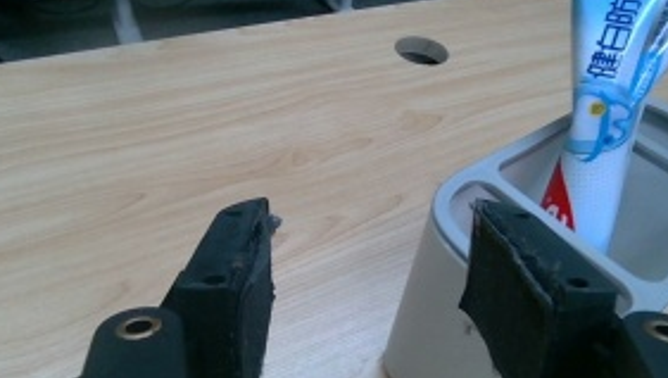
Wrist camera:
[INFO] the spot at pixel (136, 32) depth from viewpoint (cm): 158
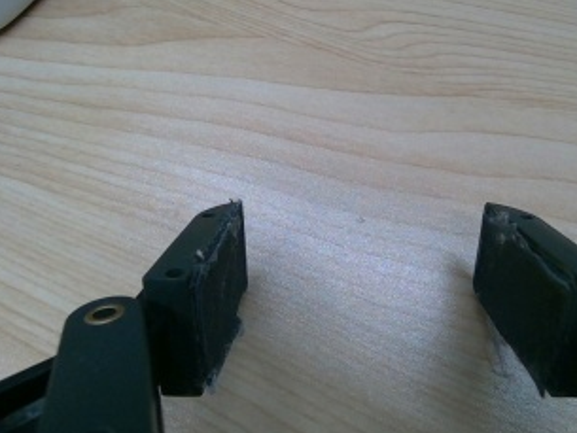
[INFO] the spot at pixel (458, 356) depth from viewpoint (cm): 9
